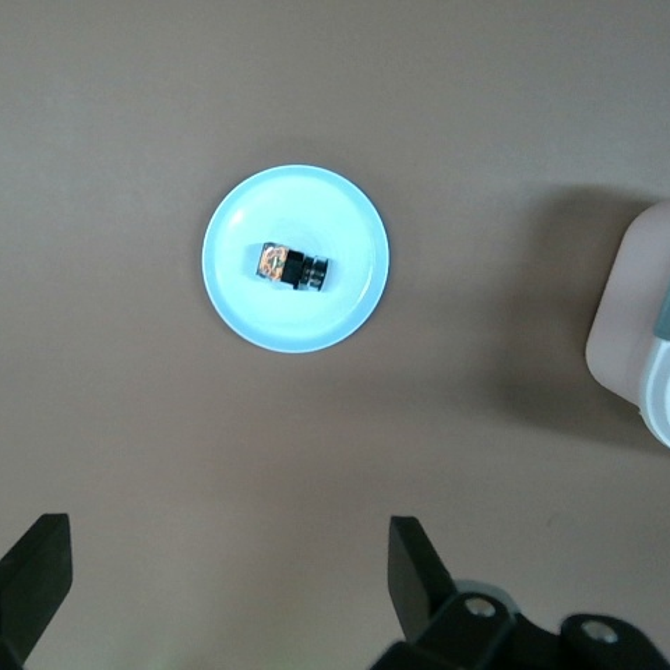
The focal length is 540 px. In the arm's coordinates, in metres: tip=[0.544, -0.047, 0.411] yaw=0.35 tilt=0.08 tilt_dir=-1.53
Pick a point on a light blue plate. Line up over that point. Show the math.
Light blue plate: at (304, 208)
Going straight down, the gripper lands at: (263, 338)
Error right in the picture ≈ 0.045 m
Error up in the picture ≈ 0.132 m
Picture right, in the arm's axes = (cos(yaw), sin(yaw)) = (cos(0.35), sin(0.35)) = (0.939, 0.343)
Picture up, in the arm's axes = (-sin(yaw), cos(yaw)) = (-0.343, 0.939)
Move = error right × picture right + error up × picture up = 0.045 × (0.939, 0.343) + 0.132 × (-0.343, 0.939) = (-0.003, 0.139) m
New position = tip + move = (0.544, -0.047) + (-0.003, 0.139) = (0.541, 0.092) m
Distance to move = √((-0.003)² + 0.139²) = 0.139 m
Lined up before moving (within 0.02 m)? 0.139 ≥ 0.02, so no
